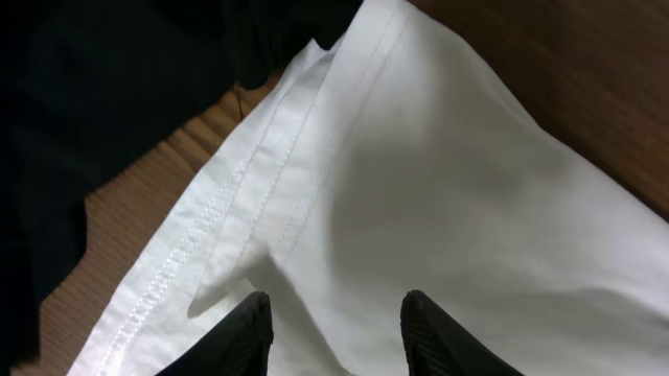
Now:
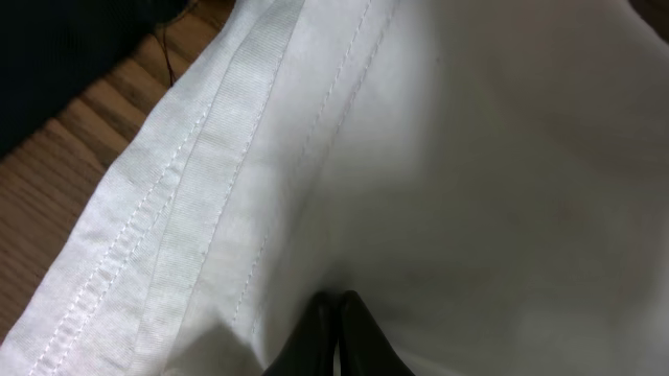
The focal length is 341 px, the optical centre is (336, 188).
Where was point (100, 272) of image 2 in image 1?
[189, 237]
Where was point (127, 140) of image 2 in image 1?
[210, 154]
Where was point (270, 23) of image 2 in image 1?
[302, 86]
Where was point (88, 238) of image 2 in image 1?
[181, 216]
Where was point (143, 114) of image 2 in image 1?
[222, 138]
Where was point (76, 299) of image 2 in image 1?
[171, 255]
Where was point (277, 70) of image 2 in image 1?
[306, 113]
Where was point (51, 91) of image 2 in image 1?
[166, 124]
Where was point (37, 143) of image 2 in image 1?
[151, 156]
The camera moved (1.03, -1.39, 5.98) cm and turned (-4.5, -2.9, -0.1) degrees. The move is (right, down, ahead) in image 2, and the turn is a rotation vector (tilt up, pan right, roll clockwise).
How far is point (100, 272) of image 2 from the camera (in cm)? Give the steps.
Match in image 1: (189, 237)
Lens distortion: small
Corrected for the turn = (189, 237) rotated by (4.5, 2.9, 0.1) degrees = (210, 209)
Shift in x = 210 − 100 = 110 px
Pixels from centre = 210 − 336 = -126 px
Depth = (focal length × move right − pixels from centre × move ahead) ÷ shift = (341 × 1.03 − (-126) × 5.98) ÷ 110 = (351.23 − (-753.48)) ÷ 110 = 1104.71 ÷ 110 = 10.0 cm
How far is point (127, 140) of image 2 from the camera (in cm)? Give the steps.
Match in image 1: (210, 154)
Lens distortion: small
Corrected for the turn = (210, 154) rotated by (4.5, 2.9, 0.1) degrees = (228, 127)
Shift in x = 228 − 127 = 101 px
Pixels from centre = 228 − 336 = -108 px
Depth = (focal length × move right − pixels from centre × move ahead) ÷ shift = (341 × 1.03 − (-108) × 5.98) ÷ 101 = (351.23 − (-645.84)) ÷ 101 = 997.07 ÷ 101 = 9.9 cm
